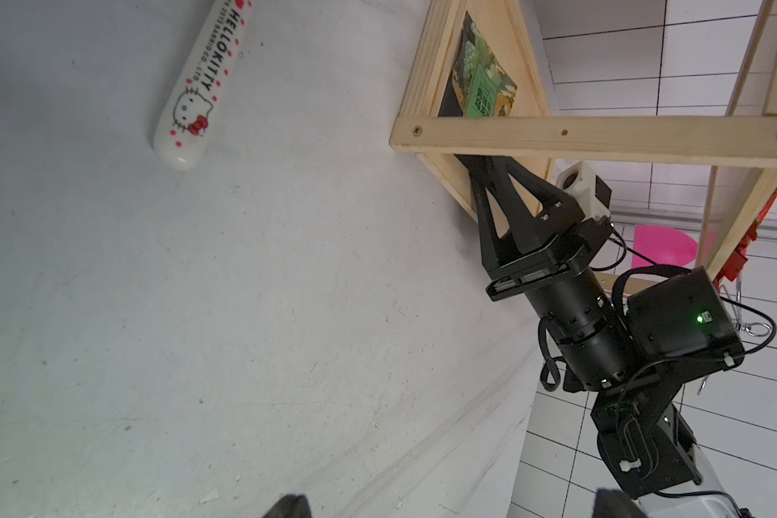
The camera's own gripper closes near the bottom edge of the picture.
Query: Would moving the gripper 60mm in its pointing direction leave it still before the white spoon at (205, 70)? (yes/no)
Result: Yes
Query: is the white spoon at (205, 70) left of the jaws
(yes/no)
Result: Yes
